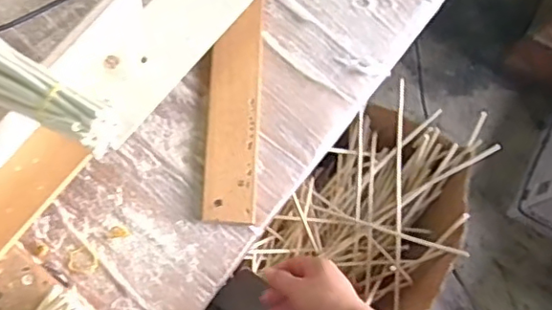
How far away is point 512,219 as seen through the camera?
1573mm

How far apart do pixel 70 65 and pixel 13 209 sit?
5.91 inches

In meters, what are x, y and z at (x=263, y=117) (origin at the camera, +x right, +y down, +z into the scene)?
(-0.020, -0.046, 0.710)

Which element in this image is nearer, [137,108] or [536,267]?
[137,108]

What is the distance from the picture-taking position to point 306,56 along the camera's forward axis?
2.443 ft

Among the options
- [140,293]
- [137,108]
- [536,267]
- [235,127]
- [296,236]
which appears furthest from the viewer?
[536,267]

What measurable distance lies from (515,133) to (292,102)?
1124 millimetres

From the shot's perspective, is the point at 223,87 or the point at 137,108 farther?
the point at 223,87

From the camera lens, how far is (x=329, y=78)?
2.441ft

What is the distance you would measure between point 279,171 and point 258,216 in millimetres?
63

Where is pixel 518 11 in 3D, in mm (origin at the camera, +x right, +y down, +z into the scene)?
(615, -376, 1707)

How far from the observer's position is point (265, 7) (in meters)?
0.757

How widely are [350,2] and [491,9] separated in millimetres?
1064

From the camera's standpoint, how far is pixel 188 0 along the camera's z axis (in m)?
0.582

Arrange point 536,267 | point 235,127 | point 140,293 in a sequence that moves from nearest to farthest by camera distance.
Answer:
point 140,293
point 235,127
point 536,267

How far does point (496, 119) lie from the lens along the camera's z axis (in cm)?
166.4

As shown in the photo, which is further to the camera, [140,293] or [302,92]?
[302,92]

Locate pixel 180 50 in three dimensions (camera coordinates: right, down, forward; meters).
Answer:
(-0.098, -0.104, 0.567)

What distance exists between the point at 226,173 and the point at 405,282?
0.530 m

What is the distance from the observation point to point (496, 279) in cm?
150.3

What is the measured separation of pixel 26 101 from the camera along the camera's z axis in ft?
1.378

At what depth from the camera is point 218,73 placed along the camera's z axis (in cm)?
70.9

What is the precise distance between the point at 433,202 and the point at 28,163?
34.09 inches
